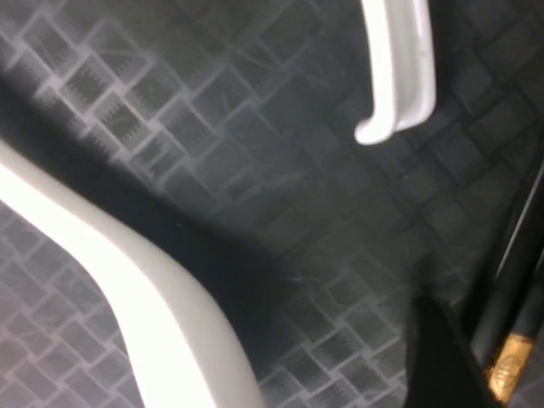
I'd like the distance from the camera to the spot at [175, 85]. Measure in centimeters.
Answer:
10.3 centimetres
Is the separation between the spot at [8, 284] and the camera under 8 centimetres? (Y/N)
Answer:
N
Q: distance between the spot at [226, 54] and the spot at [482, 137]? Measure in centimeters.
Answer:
5.2 centimetres
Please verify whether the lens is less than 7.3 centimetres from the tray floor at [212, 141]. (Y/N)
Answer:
N
